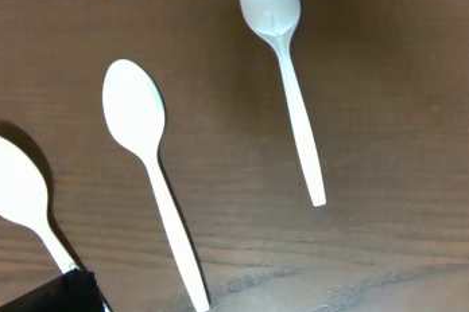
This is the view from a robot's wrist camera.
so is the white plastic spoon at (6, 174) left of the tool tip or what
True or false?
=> true
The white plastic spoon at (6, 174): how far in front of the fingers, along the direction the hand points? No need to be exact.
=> approximately 162 mm
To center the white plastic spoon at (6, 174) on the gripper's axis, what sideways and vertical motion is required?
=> left by 182 mm / down by 65 mm
